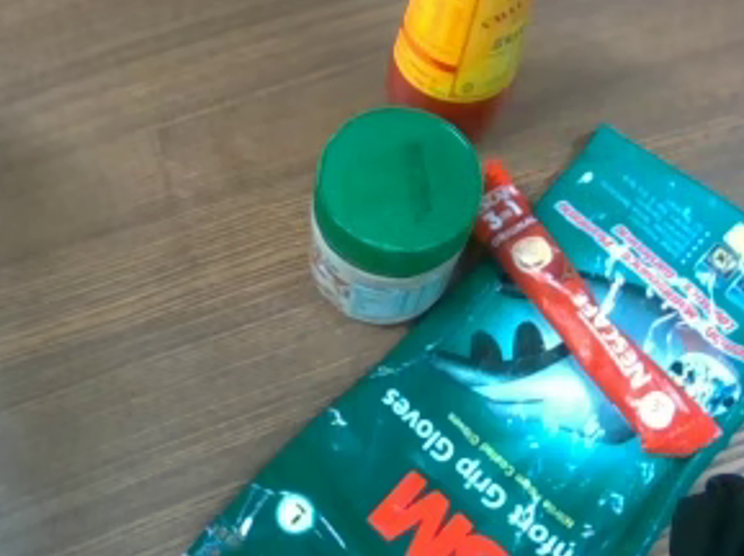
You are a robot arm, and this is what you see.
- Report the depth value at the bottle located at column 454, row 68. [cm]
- 36.8 centimeters
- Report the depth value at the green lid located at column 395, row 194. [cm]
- 32.4 centimeters
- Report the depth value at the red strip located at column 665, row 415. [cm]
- 34.7 centimeters
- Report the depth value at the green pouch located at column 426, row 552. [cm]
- 32.6 centimeters
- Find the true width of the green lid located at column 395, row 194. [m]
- 0.064 meters
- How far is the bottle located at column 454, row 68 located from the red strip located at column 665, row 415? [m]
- 0.172 meters
